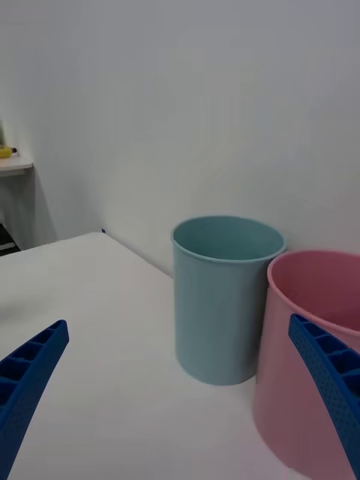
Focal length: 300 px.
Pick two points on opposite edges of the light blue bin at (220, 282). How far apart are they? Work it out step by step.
Actual size ~ 26.4 cm
Edges: (228, 216), (228, 384)
Size in the image = 384 - 216 = 168 px
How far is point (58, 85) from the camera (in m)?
0.988
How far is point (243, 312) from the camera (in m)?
0.389
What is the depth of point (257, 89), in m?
0.428
